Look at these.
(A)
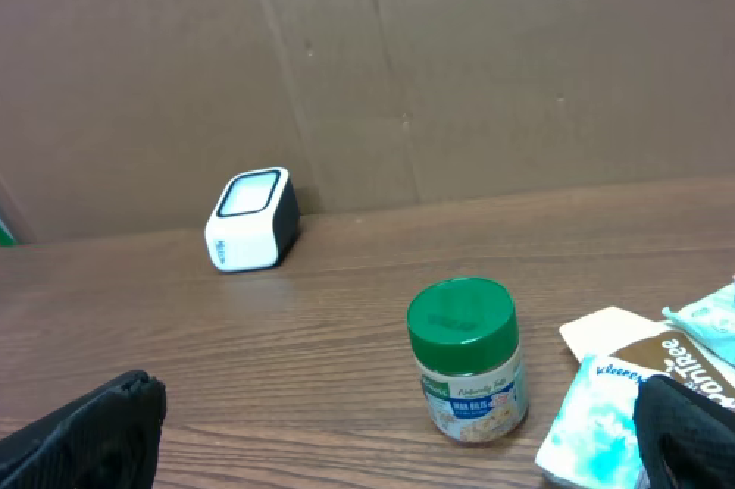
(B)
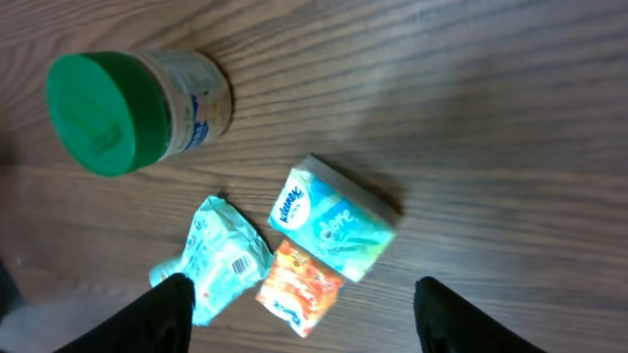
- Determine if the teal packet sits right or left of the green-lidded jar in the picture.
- right
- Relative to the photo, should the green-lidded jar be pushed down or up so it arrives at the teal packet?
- down
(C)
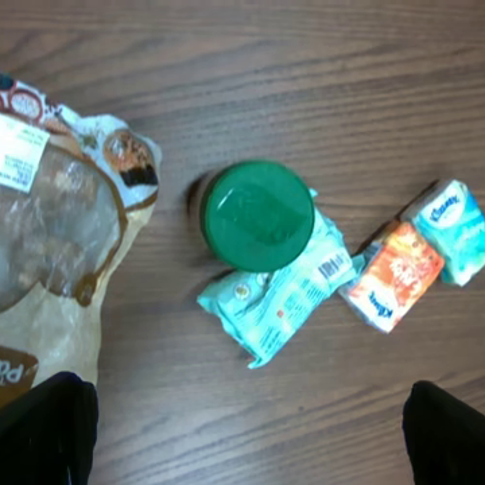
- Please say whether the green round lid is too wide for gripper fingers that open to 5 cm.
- yes
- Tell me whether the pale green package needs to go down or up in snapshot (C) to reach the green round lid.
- up
